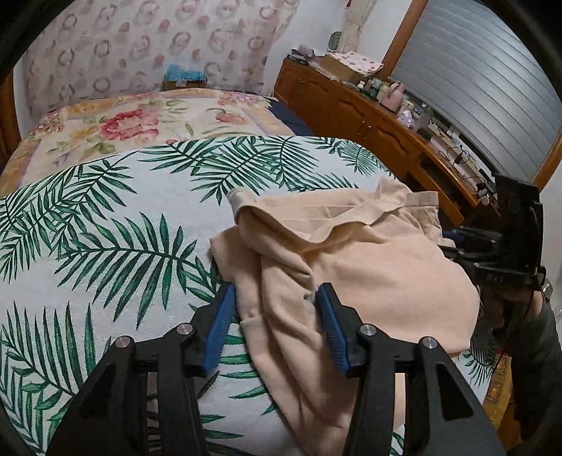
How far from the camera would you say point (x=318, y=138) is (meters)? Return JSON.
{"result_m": 0.299}
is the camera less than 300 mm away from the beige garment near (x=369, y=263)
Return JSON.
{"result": true}
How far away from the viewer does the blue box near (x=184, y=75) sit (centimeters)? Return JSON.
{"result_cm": 121.6}
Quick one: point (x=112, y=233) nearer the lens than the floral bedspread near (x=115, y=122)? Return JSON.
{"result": true}
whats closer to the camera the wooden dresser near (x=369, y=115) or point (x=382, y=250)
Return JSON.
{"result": "point (x=382, y=250)"}
